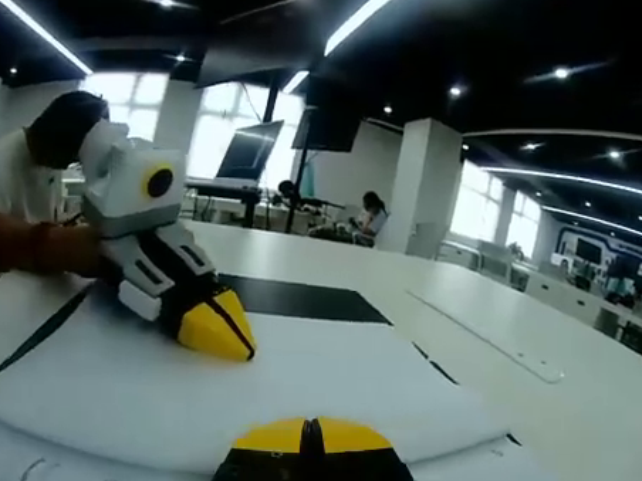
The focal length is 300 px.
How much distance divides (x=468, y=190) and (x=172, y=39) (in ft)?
17.728

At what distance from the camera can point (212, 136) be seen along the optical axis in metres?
4.317

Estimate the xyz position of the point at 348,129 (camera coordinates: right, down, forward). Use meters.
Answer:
(0.190, -0.760, 1.953)

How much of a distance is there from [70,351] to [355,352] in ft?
0.701

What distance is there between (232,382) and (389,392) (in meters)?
0.104

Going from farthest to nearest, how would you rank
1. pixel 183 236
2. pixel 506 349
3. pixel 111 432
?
1. pixel 506 349
2. pixel 183 236
3. pixel 111 432

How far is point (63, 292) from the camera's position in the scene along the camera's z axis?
0.200 metres

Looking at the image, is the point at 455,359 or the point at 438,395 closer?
the point at 438,395

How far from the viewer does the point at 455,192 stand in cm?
479.8

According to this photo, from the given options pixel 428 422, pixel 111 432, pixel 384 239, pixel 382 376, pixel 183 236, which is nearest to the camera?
pixel 111 432

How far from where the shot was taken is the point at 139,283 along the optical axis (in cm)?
16.9

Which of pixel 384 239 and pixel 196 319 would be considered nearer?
pixel 196 319

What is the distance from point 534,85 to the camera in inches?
97.14

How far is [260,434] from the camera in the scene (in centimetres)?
8.1

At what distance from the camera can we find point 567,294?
6.056 feet

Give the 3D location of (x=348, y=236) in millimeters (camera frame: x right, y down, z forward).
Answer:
(285, -45, 3096)

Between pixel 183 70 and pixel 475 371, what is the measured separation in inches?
201.67

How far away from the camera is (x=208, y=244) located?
20.59 inches

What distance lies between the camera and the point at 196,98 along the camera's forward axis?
4.134 meters

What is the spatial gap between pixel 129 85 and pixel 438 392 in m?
5.379

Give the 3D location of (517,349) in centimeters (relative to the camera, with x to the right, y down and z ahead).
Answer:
(25.4, 13.0, 30.6)

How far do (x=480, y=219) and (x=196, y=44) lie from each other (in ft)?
18.406
